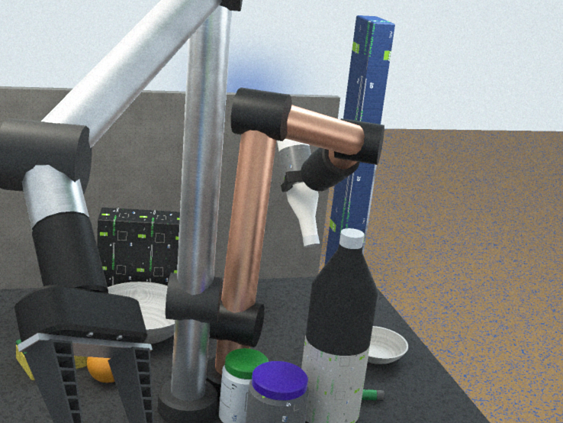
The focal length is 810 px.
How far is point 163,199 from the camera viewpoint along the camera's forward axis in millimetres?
1796

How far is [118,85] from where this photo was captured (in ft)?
2.52

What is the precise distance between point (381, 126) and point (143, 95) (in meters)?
0.61

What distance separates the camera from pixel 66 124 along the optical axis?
71.7 cm

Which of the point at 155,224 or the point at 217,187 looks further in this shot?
the point at 155,224

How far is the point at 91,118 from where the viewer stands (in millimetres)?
739

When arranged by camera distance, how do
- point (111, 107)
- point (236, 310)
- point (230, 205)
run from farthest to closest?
point (230, 205), point (236, 310), point (111, 107)

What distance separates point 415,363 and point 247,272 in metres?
0.38

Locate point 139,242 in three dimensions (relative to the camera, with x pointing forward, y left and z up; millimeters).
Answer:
(1409, 248, -54)

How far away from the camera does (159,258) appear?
1423 millimetres

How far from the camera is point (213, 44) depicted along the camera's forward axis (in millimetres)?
936

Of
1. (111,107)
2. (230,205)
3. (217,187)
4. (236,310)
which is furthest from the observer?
(230,205)

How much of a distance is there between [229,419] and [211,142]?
0.40m

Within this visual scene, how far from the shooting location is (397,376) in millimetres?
1316

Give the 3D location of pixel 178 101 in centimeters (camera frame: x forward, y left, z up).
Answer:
(172.1, 22.0, 23.5)

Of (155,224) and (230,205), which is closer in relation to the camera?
(155,224)

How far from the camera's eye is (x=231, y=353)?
1143 mm

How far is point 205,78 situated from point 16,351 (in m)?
0.57

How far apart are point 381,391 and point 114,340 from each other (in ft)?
2.20

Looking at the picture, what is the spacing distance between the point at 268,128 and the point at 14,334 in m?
0.57

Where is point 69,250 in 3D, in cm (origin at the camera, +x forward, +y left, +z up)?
(66.0, 17.3, -3.2)

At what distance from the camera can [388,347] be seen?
1388 mm

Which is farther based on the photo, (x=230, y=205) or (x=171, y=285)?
(x=230, y=205)
